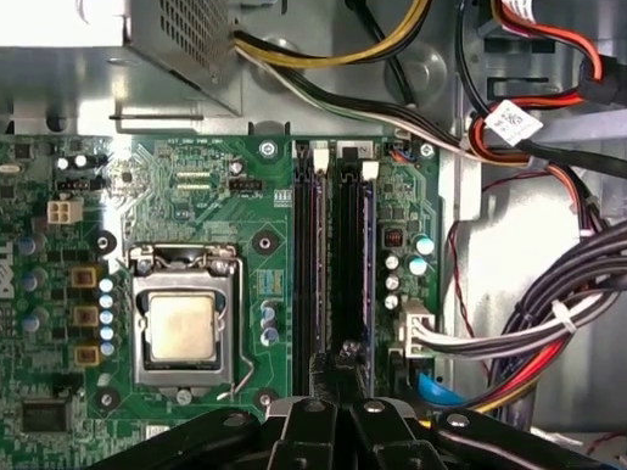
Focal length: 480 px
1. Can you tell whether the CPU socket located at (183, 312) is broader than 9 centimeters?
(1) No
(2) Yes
1
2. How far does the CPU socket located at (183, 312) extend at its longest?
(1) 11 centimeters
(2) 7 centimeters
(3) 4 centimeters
2
